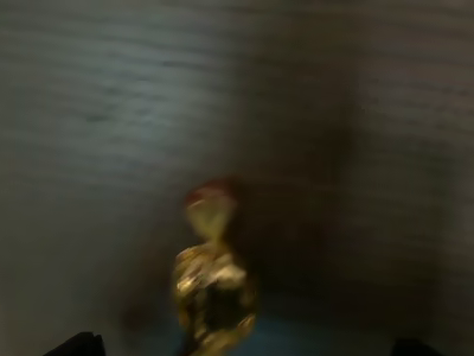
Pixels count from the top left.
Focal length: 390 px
Query: Checking: how far is the gold-wrapped candy from my camera right now in cm? No need to be exact.
Result: 9cm
Query: Where is the gold-wrapped candy left-right relative to the gripper fingers, and how far in cm? No need to be exact.
Result: 1cm to the left
